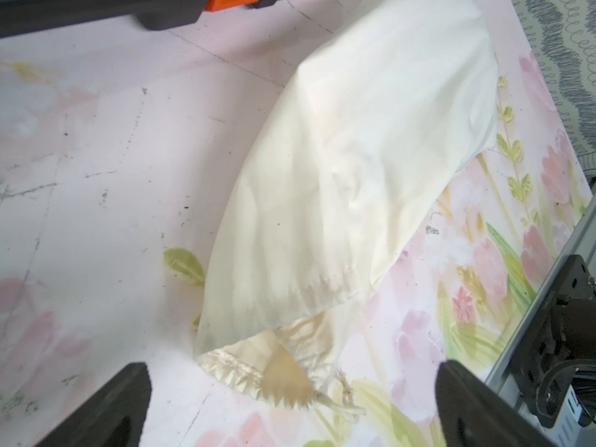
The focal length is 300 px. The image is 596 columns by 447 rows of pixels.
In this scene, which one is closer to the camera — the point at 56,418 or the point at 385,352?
the point at 56,418

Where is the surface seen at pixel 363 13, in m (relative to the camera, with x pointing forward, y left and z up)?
(0.190, -0.042, 0.127)

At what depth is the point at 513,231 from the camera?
0.35 metres

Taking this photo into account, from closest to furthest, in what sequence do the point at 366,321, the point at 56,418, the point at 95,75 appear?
the point at 56,418, the point at 95,75, the point at 366,321

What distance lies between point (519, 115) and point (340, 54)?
1.143 ft

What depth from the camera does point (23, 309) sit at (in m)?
0.14

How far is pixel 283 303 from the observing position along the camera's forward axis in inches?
5.52

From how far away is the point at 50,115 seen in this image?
15.1 cm

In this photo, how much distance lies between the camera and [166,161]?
0.576 ft

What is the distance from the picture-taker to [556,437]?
322 mm

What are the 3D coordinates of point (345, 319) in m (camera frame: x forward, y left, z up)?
(0.164, -0.025, -0.047)

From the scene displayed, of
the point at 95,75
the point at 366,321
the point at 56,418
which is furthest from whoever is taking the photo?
the point at 366,321

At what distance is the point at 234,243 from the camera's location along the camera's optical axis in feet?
0.49

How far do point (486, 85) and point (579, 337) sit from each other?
257 mm

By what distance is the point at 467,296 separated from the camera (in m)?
0.29

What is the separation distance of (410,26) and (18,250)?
25.4 centimetres

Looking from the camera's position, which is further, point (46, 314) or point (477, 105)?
point (477, 105)

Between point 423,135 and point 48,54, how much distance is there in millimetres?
225

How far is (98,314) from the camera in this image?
152 mm

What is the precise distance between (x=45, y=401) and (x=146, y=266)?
67 millimetres

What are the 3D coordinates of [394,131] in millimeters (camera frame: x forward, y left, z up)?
(195, -62, 56)

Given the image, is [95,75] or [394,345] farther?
[394,345]

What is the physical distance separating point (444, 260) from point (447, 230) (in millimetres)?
27
